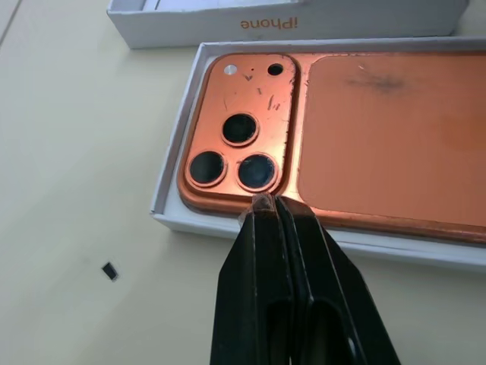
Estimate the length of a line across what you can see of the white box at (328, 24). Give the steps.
True span ≈ 17.5 cm
Edges: (115, 24), (456, 24)
Apparent span = 456 - 115 = 341 px
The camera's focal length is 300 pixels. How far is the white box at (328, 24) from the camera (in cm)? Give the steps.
Distance from the camera = focal length · true span / apparent span = 300 · 17.5 / 341 = 15.4 cm
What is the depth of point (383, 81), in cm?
12.0
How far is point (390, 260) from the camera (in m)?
0.106
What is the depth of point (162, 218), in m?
0.115
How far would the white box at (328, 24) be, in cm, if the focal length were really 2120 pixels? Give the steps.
Distance from the camera = focal length · true span / apparent span = 2120 · 17.5 / 341 = 108.8 cm
